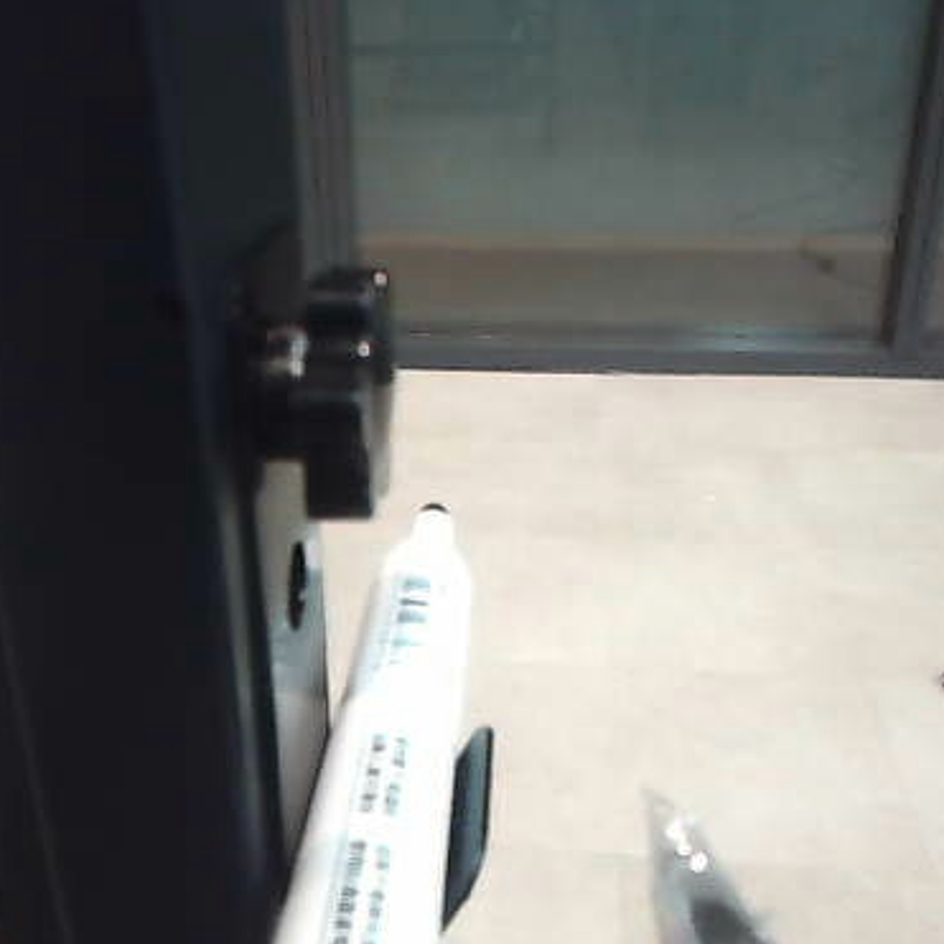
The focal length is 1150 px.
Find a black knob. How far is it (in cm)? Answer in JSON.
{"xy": [329, 365], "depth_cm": 9.8}
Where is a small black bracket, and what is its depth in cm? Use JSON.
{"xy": [472, 779], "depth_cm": 13.0}
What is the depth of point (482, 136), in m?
2.039
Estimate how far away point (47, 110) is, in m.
0.078
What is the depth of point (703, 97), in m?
1.984
